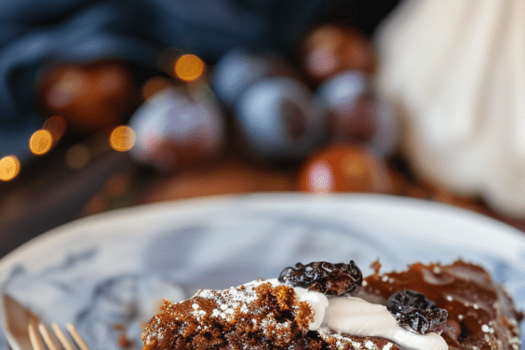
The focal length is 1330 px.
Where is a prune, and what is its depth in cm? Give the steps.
Position in the image: (324, 277)
Endpoints: (279, 275), (361, 279)
Apparent size = sqrt((361 - 279)^2 + (279 - 275)^2) = 82 px
Physical size: about 2.2 cm
Depth = focal length * physical size / apparent size = 1330 * 2.2 / 82 = 35.7 cm
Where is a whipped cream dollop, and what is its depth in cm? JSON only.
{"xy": [365, 321], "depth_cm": 35.5}
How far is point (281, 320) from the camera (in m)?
0.357
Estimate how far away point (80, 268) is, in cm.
44.0
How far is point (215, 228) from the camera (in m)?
0.459
